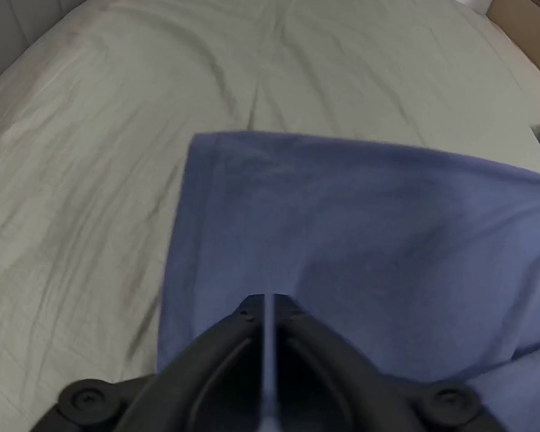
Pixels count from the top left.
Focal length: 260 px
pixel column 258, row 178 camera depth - 7 in.
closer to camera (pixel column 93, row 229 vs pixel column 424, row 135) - Pixel column 93, row 229.
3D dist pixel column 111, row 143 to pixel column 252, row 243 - 6 in.
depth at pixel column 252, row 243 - 6 in.
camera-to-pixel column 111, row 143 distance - 8 in.
